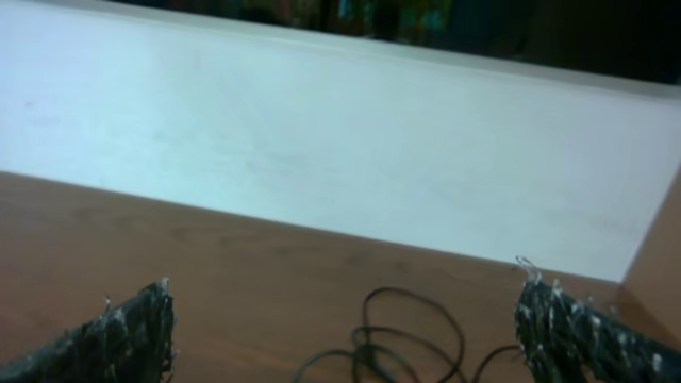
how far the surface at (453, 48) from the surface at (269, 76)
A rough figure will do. 0.32 metres
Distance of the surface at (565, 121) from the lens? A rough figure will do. 0.60 metres
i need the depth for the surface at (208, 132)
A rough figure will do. 0.67 metres
